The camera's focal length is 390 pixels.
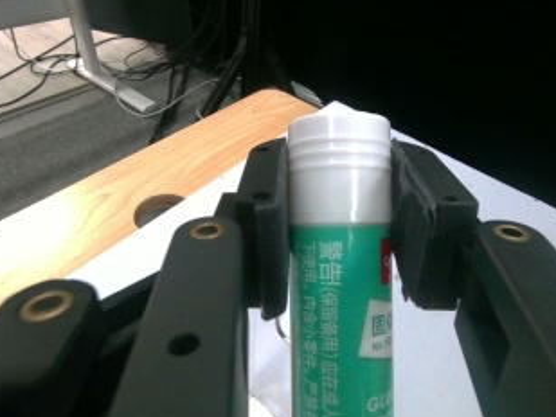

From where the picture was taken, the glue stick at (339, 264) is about 9.0 cm away.
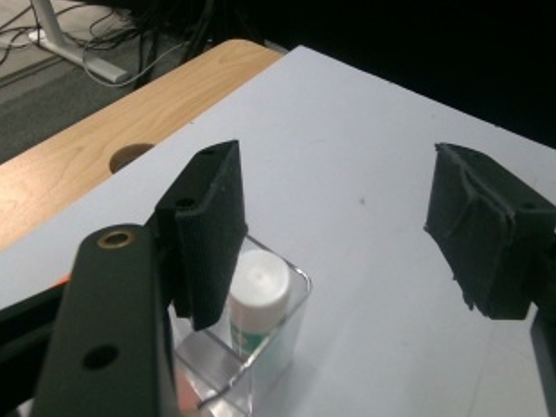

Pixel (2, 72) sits 149.8 cm from the camera.
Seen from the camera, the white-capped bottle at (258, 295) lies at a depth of 15.0 cm.
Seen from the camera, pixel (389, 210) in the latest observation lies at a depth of 31.2 cm.
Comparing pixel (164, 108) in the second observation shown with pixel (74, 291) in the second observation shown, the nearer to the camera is pixel (74, 291) in the second observation shown.
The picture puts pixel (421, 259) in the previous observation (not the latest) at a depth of 7.9 cm.
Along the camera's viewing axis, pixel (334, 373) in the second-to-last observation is 8.6 cm out.
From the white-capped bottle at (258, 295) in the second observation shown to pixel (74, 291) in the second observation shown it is 8.9 cm.
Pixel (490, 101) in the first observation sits 96.3 cm from the camera.
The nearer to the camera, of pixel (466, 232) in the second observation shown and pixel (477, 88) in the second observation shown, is pixel (466, 232) in the second observation shown.
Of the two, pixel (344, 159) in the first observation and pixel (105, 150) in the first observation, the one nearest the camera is pixel (344, 159) in the first observation.
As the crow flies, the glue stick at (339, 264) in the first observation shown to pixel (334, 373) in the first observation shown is 2.4 cm.
